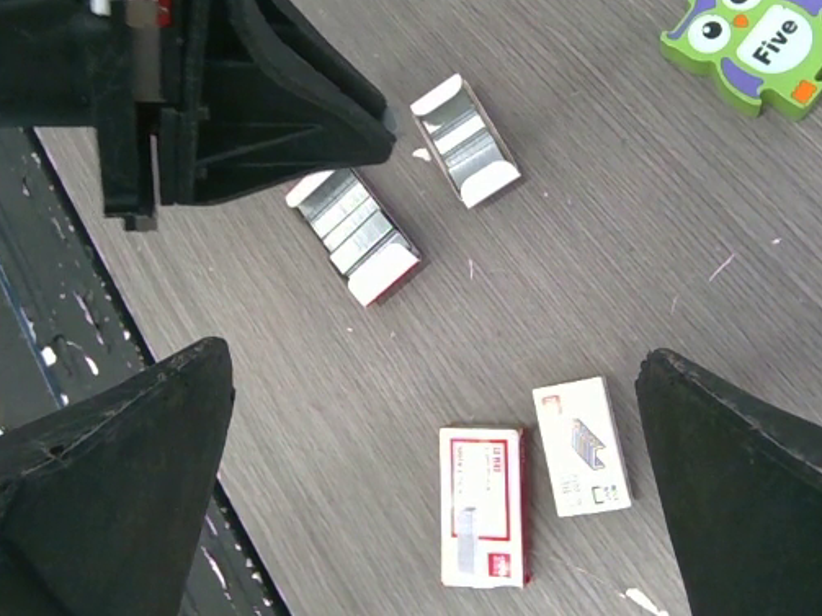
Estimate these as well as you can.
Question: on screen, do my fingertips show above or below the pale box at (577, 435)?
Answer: above

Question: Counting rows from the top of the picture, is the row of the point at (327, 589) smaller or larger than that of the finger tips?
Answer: larger

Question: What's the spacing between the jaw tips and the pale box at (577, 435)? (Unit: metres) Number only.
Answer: 0.183

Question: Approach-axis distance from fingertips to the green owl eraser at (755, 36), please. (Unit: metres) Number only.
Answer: 0.176

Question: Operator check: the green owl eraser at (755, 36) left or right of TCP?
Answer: right

